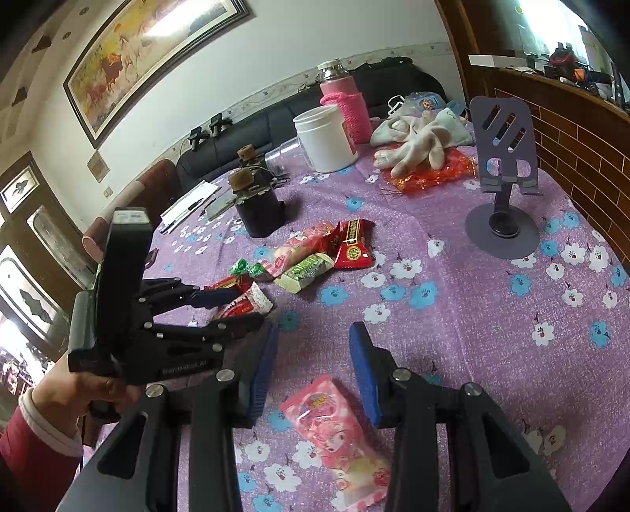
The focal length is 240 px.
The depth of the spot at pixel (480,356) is 12.4 cm.
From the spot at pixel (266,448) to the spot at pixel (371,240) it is 21.2 cm.
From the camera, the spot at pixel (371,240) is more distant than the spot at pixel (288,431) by 10.0 cm.
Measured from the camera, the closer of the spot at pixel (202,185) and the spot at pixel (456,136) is the spot at pixel (456,136).
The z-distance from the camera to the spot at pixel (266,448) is 13.6 cm.
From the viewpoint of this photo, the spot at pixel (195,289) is 22.6 cm away.
